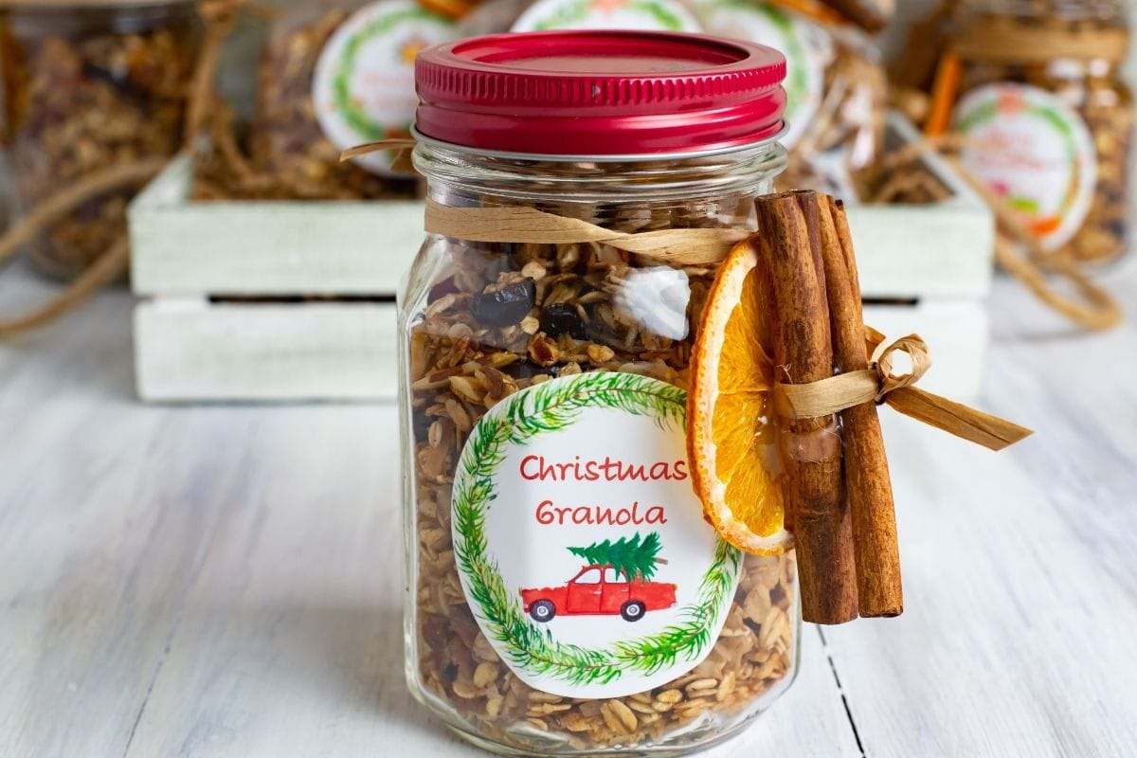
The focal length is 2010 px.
Query: Which item takes up more length in the real world, the dried orange slice located at <737, 412> or the white wooden crate?
Result: It'd be the white wooden crate.
Query: Teleop here, how wide is the cinnamon stick located at <809, 434> so I can set the jaws? In centimetres, please.
Result: It measures about 1.0 cm.
Query: Which is nearer in depth, the red metal jar lid or the white painted wood plank located at <396, 239>?
Result: It's the red metal jar lid.
Query: Whats the length of the white painted wood plank located at <396, 239>
In centimetres, please.
Result: My estimate is 25.3 cm.
Query: For this image, determine the depth of the white wooden crate. In centimetres, please.
Result: I'd say 59.7 cm.
